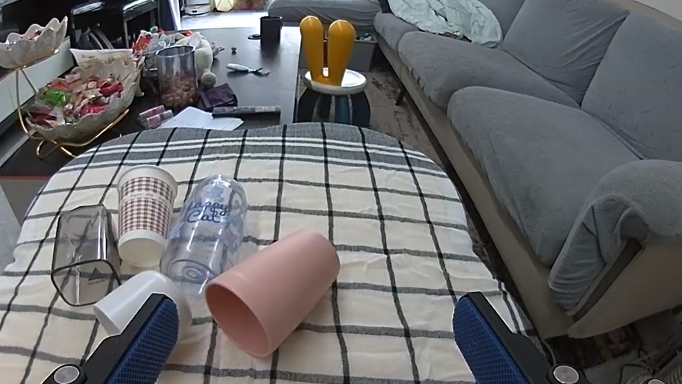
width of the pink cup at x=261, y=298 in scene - 65 mm
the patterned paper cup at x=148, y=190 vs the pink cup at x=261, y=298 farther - the patterned paper cup
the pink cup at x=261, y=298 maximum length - 121 mm
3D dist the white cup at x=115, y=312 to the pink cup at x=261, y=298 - 114 mm
